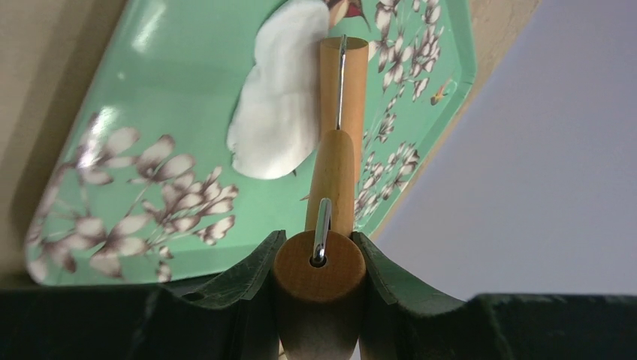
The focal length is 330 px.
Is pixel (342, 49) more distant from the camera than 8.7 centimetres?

yes

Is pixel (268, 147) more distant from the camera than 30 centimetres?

no

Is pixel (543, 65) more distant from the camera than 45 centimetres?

yes

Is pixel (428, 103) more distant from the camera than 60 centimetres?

no

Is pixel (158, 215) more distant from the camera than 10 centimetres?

yes

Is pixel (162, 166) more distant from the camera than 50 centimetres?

no

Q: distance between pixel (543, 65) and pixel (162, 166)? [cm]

about 65.6 centimetres

